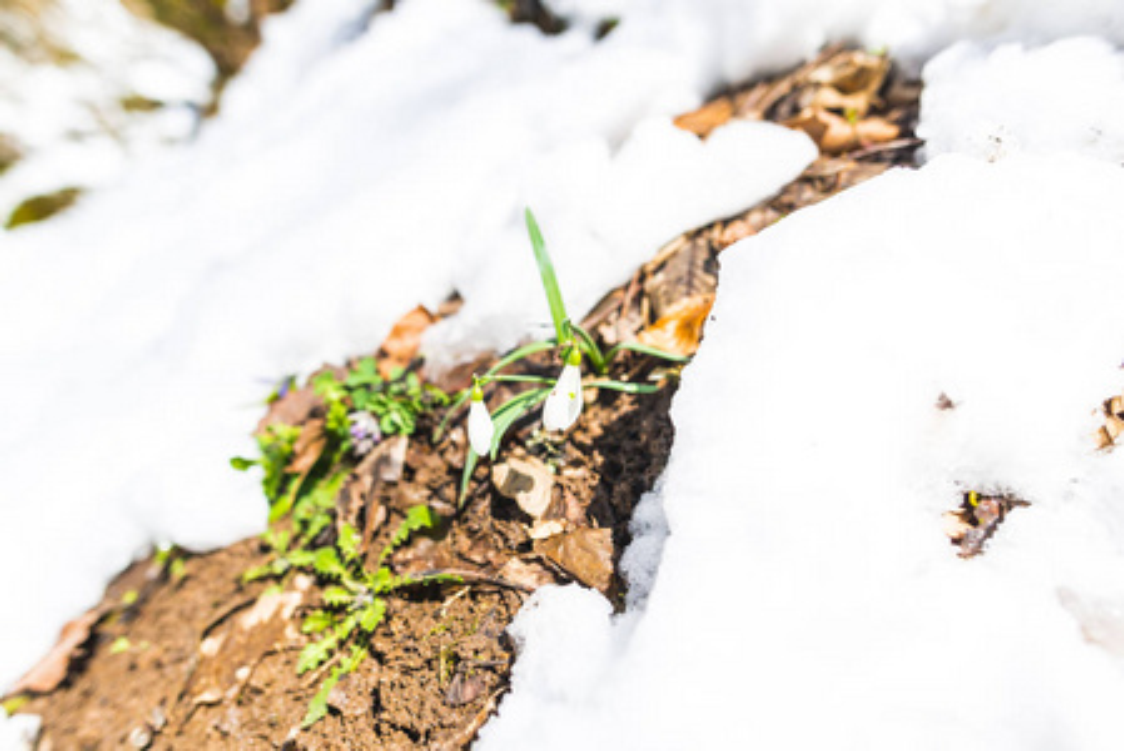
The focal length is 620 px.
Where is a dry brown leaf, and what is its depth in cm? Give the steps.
Position in the image: (842, 131)
Edge pixels: (782, 123), (897, 136)
Apparent size = √((897 - 782)² + (136 - 123)²) = 116 px
Real size ≈ 4.3 cm
Distance = focal length × real size / apparent size = 620 × 4.3 / 116 = 23.0 cm
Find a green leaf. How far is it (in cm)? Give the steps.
Position in the image: (546, 276)
Edge pixels: (529, 209), (564, 339)
Apparent size = √((564 - 529)² + (339 - 209)²) = 135 px
Real size ≈ 4.5 cm
Distance = focal length × real size / apparent size = 620 × 4.5 / 135 = 20.7 cm
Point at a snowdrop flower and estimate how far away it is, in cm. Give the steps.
Position in the image: (564, 396)
Edge pixels: (554, 429), (577, 349)
Apparent size = √((577 - 554)² + (429 - 349)²) = 83 px
Real size ≈ 2.4 cm
Distance = focal length × real size / apparent size = 620 × 2.4 / 83 = 17.9 cm
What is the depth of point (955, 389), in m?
0.14
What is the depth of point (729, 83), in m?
0.28
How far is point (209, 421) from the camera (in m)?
0.29
